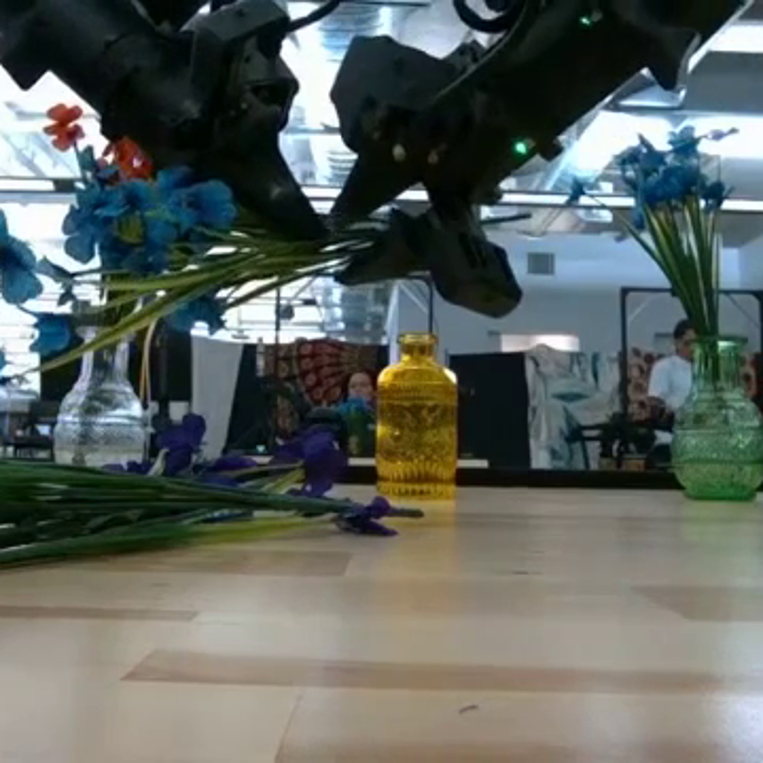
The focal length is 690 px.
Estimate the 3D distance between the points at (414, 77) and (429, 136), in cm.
4.2
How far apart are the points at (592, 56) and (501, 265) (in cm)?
10.3
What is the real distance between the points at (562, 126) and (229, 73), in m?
0.175
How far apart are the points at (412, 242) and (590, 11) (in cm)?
13.2
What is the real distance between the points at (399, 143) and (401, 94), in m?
0.029
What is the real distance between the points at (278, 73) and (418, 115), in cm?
16.8
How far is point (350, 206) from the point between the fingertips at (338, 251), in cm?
2.9
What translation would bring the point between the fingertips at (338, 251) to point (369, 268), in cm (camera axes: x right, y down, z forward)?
2.1, 1.6, -3.2
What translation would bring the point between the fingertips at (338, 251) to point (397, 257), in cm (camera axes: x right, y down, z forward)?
3.7, 1.1, -3.8
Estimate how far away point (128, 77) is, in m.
0.387
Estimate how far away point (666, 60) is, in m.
0.306
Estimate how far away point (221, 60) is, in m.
0.328
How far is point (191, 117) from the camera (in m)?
0.387
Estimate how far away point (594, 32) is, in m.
0.309
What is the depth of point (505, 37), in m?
0.336
